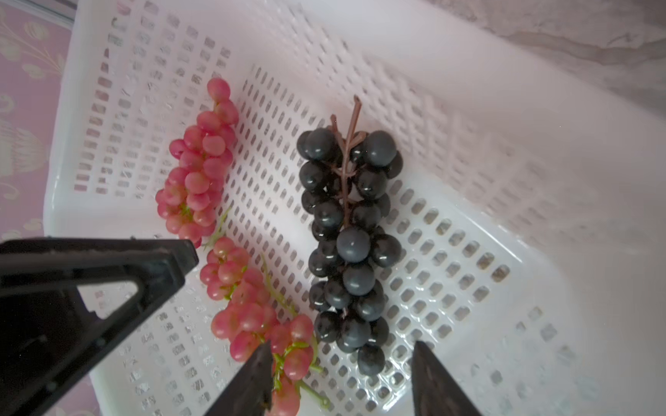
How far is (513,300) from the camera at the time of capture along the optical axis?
0.478ft

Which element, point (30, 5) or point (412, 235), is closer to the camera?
point (412, 235)

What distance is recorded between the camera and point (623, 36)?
121mm

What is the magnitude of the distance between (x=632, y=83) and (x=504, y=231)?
0.279 feet

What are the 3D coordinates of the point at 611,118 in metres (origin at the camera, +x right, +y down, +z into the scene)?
(0.061, -0.018, 0.055)

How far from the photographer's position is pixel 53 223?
0.759ft

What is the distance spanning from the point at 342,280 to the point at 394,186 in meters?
0.068

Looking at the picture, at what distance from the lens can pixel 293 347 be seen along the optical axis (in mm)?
194

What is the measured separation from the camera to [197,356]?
0.215 meters

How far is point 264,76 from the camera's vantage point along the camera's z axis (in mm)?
230

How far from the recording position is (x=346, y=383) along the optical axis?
20.3 centimetres

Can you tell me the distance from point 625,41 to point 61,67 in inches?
25.43

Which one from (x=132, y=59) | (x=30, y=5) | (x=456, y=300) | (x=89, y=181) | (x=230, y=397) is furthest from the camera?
(x=30, y=5)

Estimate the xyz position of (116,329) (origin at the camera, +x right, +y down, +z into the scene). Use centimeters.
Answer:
(-8.3, 4.3, 9.9)

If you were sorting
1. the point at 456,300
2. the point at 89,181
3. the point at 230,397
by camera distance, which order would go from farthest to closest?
1. the point at 89,181
2. the point at 456,300
3. the point at 230,397

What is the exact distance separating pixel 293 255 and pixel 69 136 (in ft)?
0.654

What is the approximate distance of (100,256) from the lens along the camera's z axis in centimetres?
9.7

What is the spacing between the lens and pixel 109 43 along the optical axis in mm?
200

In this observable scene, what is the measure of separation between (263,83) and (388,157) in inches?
5.78

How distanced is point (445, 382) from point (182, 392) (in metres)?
0.205

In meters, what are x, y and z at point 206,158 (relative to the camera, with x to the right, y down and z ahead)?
(-0.116, -0.043, 0.239)

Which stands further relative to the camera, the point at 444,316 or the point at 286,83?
the point at 286,83

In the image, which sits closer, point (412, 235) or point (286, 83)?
point (412, 235)
